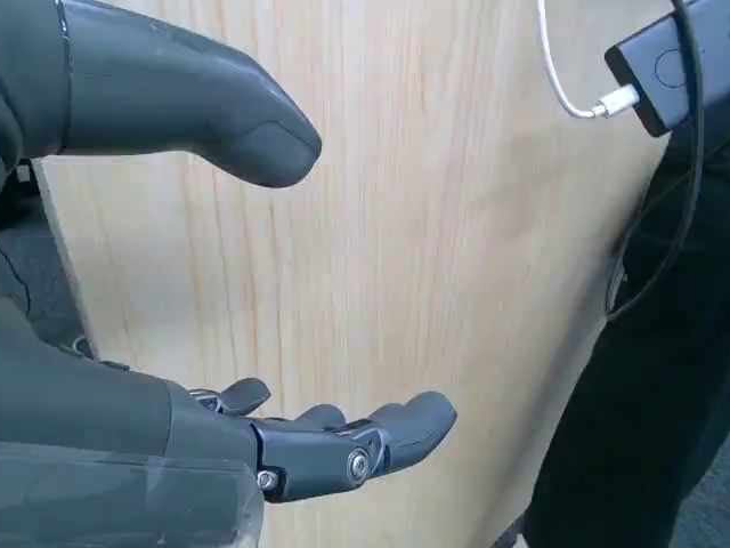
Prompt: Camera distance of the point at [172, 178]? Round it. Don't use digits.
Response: nineteen centimetres

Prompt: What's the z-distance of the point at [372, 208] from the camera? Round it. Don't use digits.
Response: twenty-eight centimetres

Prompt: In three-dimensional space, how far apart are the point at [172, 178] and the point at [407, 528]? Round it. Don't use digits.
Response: forty-five centimetres

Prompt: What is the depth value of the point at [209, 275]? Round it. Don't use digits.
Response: twenty-two centimetres

